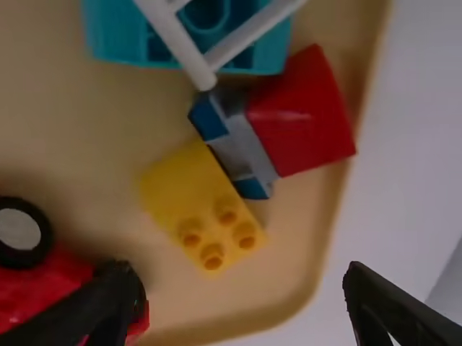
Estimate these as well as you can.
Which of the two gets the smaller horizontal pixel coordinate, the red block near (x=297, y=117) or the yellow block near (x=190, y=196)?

the yellow block

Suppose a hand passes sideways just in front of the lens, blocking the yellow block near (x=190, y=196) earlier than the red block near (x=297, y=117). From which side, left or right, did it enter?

left

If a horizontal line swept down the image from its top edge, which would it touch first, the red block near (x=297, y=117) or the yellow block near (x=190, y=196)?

the red block

